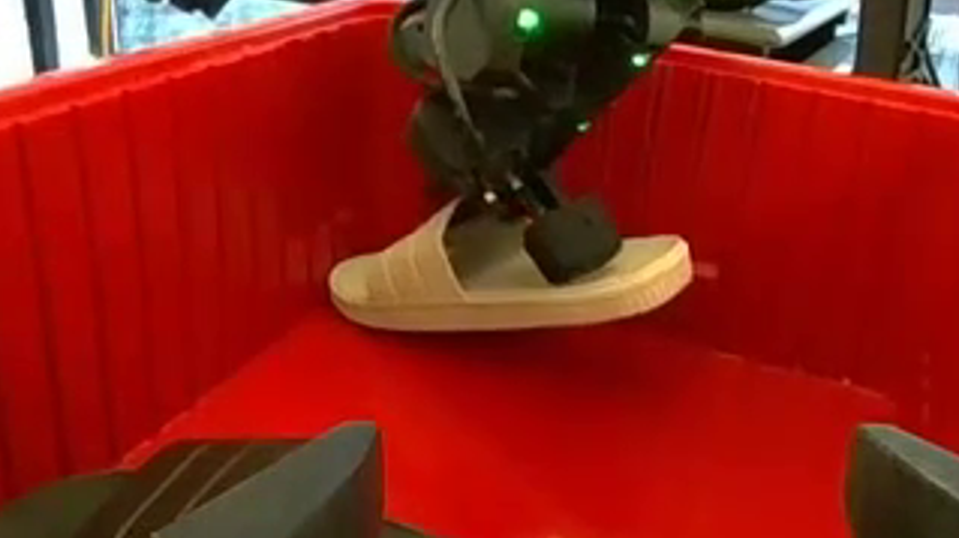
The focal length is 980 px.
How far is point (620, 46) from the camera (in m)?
0.51
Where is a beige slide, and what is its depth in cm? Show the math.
Position in the image: (449, 281)
Opposite edges: (511, 220), (511, 329)
Size in the image = 329 − 220 = 109 px
True size ≈ 7.0 cm
Depth = focal length × true size ÷ size in the image = 980 × 7.0 ÷ 109 = 62.9 cm
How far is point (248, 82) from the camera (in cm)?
51.8
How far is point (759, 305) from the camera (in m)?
0.65
